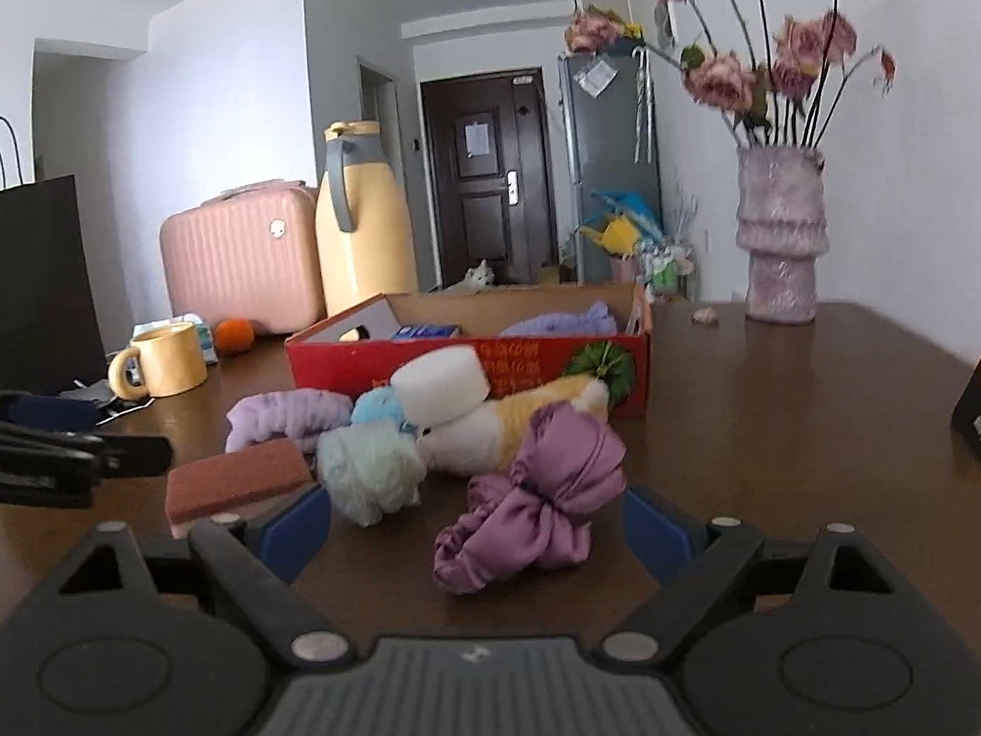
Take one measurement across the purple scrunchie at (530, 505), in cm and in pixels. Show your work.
Actual size ≈ 9.9 cm
Opposite edges: (491, 584), (590, 413)
Size in the image = √((590 - 491)² + (584 - 413)²) = 198 px
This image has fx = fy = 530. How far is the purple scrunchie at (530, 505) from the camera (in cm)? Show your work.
Distance from the camera = focal length · actual size / size in the image = 530 · 9.9 / 198 = 26.5 cm
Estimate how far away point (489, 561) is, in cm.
23.5
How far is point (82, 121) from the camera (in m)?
2.98
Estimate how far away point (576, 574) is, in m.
0.25
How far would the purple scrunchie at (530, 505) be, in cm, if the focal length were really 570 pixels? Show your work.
Distance from the camera = focal length · actual size / size in the image = 570 · 9.9 / 198 = 28.5 cm
